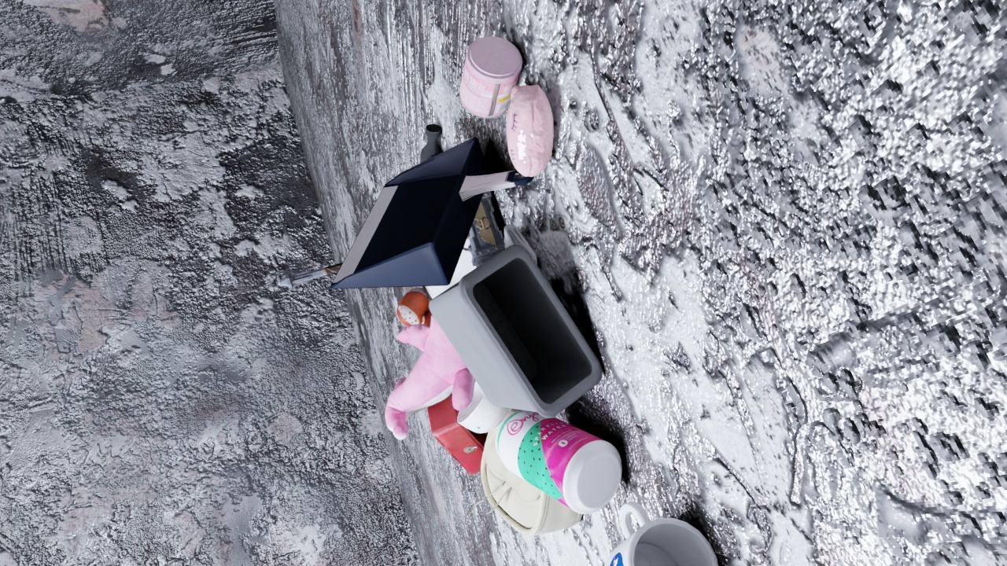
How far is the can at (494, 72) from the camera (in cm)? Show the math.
Opposite edges: (490, 36), (490, 118)
Physical span ≈ 9.9 cm
Span in pixels = 118 - 36 = 82 px
Focal length ≈ 720 px
Depth = focal length * physical span / span in pixels = 720 * 9.9 / 82 = 86.9 cm
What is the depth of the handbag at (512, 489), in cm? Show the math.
Opposite edges: (488, 432), (570, 527)
Physical span ≈ 18.7 cm
Span in pixels = sqrt((570 - 488)^2 + (527 - 432)^2) = 125 px
Depth = focal length * physical span / span in pixels = 720 * 18.7 / 125 = 107.7 cm
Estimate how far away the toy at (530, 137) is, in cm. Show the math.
Opposite edges: (530, 85), (530, 177)
Physical span ≈ 10.7 cm
Span in pixels = 177 - 85 = 92 px
Depth = focal length * physical span / span in pixels = 720 * 10.7 / 92 = 83.7 cm
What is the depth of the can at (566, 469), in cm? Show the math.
Opposite edges: (501, 421), (615, 492)
Physical span ≈ 16.7 cm
Span in pixels = sqrt((615 - 501)^2 + (492 - 421)^2) = 134 px
Depth = focal length * physical span / span in pixels = 720 * 16.7 / 134 = 89.7 cm
